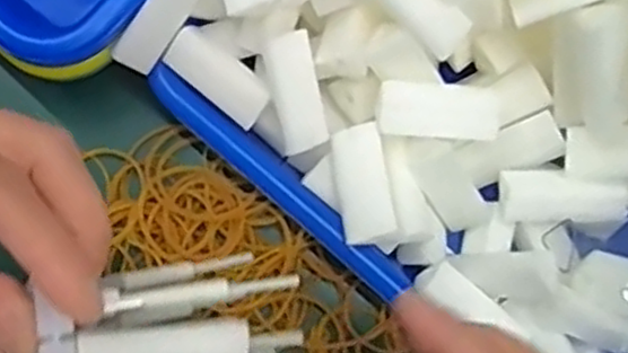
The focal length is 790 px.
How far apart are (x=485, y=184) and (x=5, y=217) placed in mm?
202

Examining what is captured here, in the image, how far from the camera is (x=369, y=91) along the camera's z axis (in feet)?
1.016

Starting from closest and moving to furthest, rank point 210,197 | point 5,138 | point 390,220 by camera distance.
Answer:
point 5,138
point 390,220
point 210,197

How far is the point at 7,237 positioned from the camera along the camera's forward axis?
0.633 ft

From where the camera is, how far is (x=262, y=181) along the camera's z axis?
1.050 ft

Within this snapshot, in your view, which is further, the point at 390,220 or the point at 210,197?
the point at 210,197

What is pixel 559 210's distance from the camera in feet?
1.052

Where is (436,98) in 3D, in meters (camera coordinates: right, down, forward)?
(0.046, -0.029, 0.305)

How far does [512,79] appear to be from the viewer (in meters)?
0.320

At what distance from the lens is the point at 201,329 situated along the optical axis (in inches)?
8.18

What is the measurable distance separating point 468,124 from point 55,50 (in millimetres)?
160

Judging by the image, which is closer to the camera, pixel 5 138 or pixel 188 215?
pixel 5 138

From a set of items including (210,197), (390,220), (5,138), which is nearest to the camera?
(5,138)

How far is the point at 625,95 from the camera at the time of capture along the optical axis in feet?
1.023

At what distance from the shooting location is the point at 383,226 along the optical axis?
0.301 metres

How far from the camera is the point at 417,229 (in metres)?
0.304

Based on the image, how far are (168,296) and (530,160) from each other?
16.9cm

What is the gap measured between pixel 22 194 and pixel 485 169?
0.194 meters

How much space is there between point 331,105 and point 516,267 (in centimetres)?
9.4

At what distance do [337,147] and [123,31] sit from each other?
0.312 ft

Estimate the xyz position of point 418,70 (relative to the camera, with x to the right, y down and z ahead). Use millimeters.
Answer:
(39, -41, 308)

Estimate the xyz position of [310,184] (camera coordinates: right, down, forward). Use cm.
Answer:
(-0.2, 0.3, 32.0)
